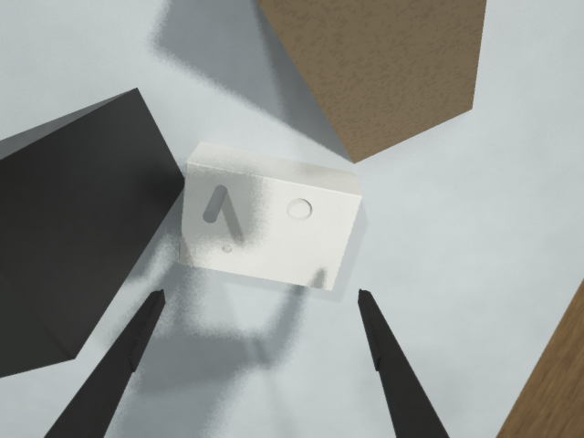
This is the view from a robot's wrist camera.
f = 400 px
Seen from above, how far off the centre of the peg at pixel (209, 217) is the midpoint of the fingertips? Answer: 2.6 centimetres
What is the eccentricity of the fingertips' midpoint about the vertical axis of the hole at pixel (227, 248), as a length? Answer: 2.3 centimetres
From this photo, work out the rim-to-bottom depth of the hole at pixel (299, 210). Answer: 0.4 centimetres
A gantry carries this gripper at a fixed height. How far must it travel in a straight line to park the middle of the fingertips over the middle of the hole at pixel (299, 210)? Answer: 1.5 centimetres
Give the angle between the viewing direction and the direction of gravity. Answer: 29 deg
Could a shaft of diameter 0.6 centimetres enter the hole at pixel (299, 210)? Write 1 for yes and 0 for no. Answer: 1
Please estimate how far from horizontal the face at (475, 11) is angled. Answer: 44 deg
